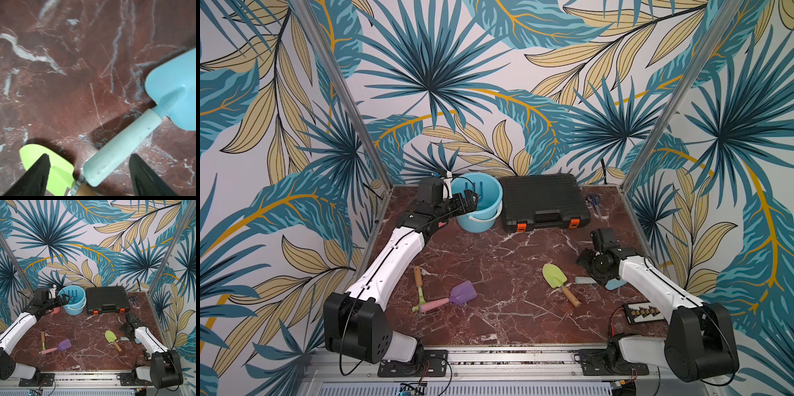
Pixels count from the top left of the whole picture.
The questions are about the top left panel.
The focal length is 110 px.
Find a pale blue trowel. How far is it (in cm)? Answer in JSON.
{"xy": [147, 125], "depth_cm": 12.1}
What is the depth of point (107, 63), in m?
0.132
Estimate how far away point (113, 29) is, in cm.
12.4
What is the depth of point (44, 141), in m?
0.177
